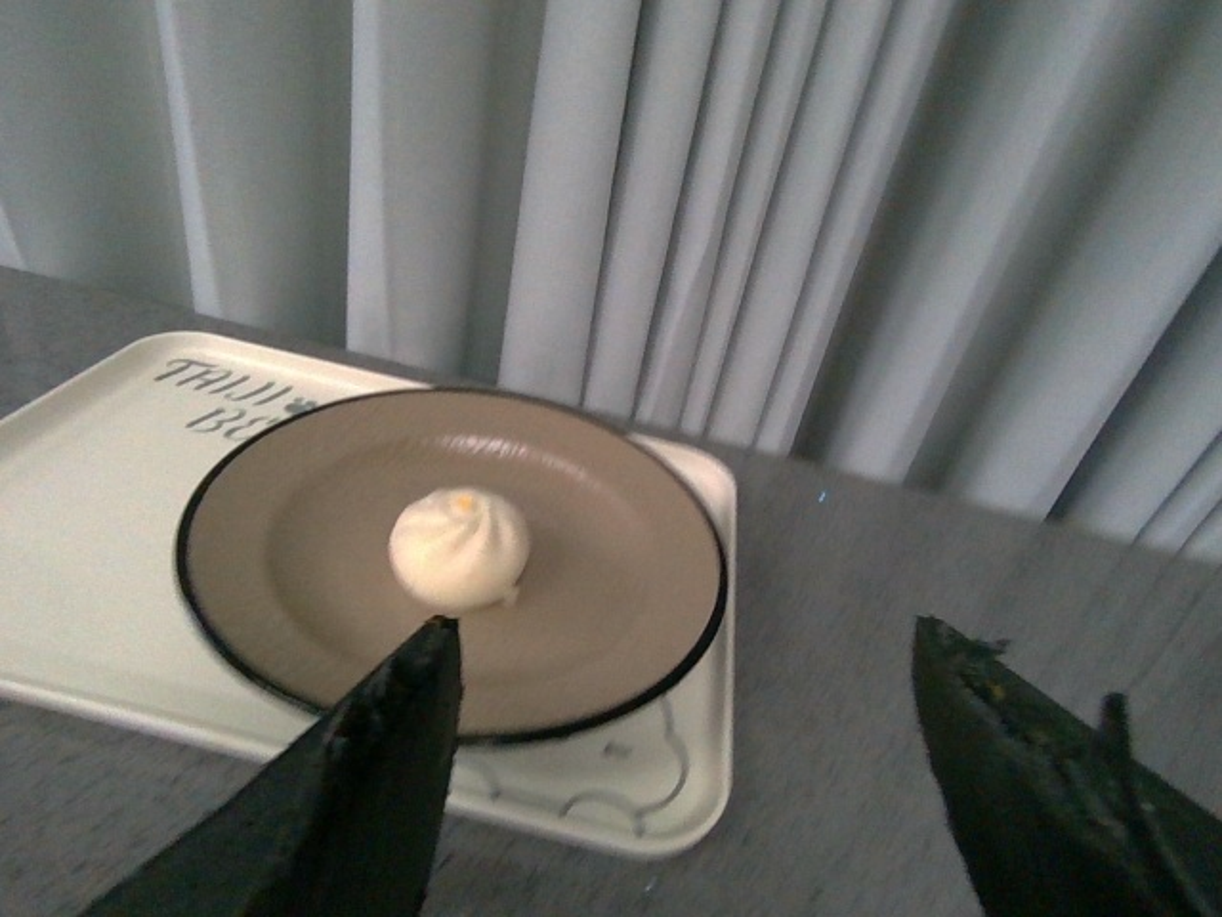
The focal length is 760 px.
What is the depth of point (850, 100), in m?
0.383
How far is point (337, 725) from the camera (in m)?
0.075
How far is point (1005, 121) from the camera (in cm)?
39.6
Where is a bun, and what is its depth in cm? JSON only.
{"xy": [461, 545], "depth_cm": 30.9}
